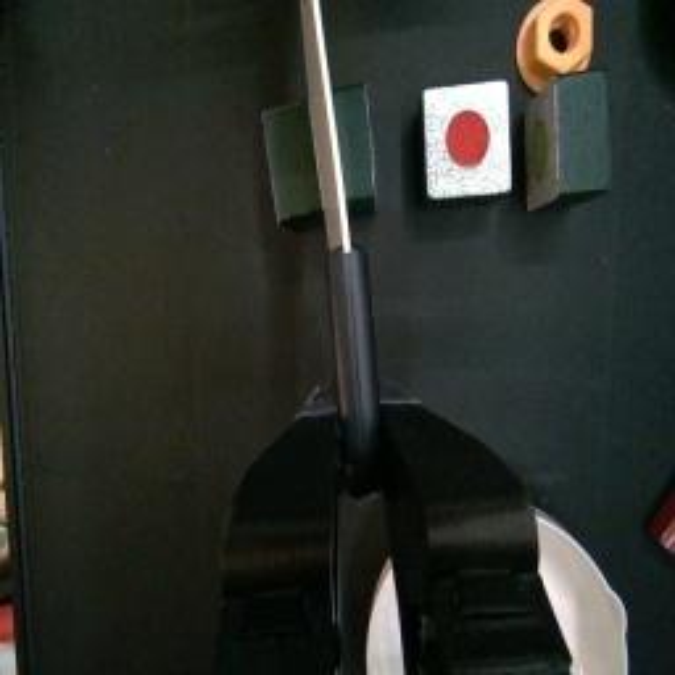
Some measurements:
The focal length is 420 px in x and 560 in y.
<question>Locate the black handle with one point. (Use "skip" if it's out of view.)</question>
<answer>(357, 304)</answer>
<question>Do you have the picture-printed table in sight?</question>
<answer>Nope.</answer>
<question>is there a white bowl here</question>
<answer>Yep.</answer>
